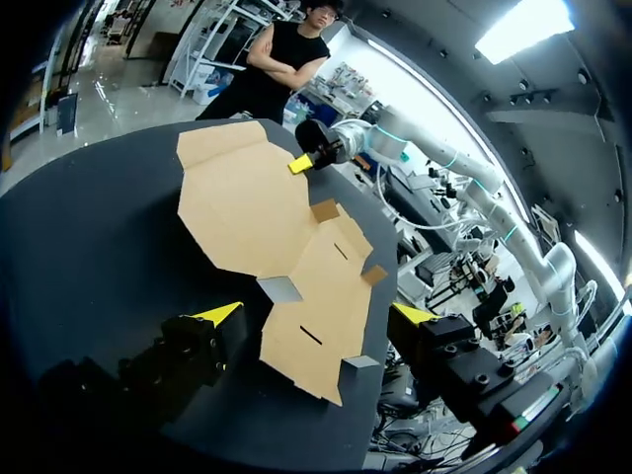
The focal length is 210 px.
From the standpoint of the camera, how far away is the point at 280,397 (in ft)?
0.60

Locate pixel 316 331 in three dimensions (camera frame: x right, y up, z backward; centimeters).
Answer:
(-0.2, -13.3, -25.8)

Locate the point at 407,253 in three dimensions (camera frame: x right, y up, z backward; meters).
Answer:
(0.967, -0.231, -2.102)

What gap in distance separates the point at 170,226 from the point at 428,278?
2062mm

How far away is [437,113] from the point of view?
3.56 metres

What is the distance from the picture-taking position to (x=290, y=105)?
317.4 cm

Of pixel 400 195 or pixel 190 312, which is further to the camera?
pixel 400 195

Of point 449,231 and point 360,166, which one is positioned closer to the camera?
point 449,231

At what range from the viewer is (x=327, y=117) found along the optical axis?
3.96m

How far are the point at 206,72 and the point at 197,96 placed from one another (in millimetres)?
380

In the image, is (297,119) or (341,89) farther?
(341,89)

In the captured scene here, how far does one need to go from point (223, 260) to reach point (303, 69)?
4.177 ft

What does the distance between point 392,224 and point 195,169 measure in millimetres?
729

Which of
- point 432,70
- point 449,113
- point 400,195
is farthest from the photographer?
point 449,113

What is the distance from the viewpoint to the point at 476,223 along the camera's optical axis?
3.914 ft

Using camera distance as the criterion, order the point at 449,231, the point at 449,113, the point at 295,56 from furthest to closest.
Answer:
the point at 449,113 → the point at 449,231 → the point at 295,56

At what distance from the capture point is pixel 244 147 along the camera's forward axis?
26.6cm

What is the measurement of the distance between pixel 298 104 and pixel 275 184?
148.94 inches

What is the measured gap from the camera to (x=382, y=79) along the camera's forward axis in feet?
11.80

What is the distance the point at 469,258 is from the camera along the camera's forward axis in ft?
5.77

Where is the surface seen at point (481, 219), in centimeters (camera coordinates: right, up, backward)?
(117.2, 8.7, -115.7)

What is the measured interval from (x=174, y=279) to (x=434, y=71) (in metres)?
5.00

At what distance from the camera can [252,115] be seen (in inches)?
43.02
